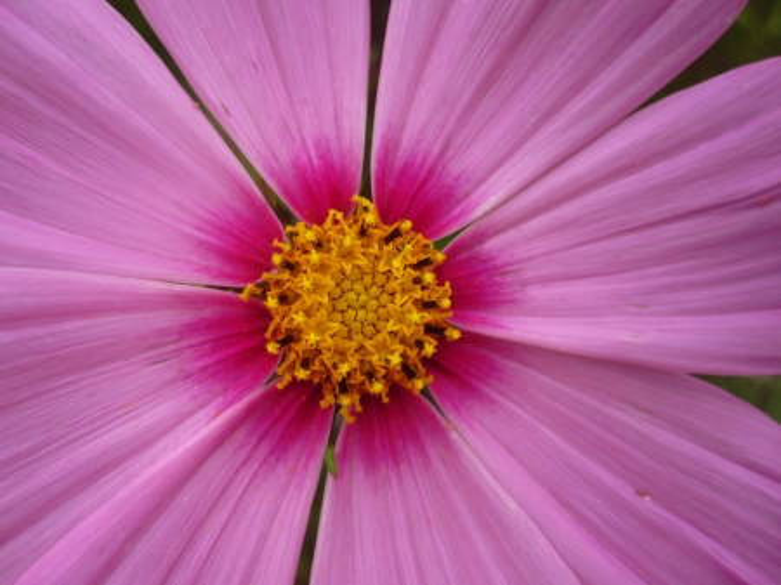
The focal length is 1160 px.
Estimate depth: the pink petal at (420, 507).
Somewhere near 8.1 cm.
